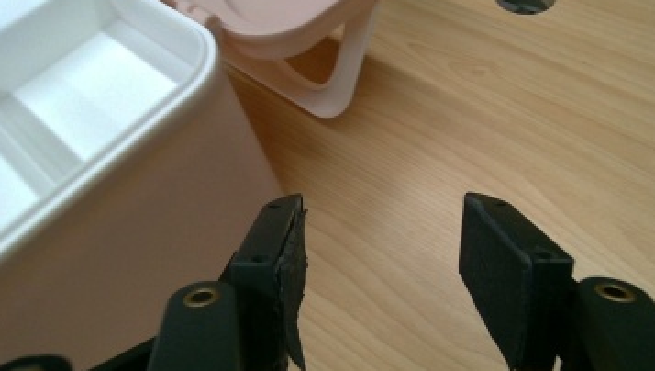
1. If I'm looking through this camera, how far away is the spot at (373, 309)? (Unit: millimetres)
226 mm
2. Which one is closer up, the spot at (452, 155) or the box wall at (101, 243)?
The box wall at (101, 243)
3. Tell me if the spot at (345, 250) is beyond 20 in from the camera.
No
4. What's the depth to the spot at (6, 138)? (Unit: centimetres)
18 cm
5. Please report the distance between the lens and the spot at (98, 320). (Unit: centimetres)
18 cm
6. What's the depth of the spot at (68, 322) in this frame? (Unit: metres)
0.16 m
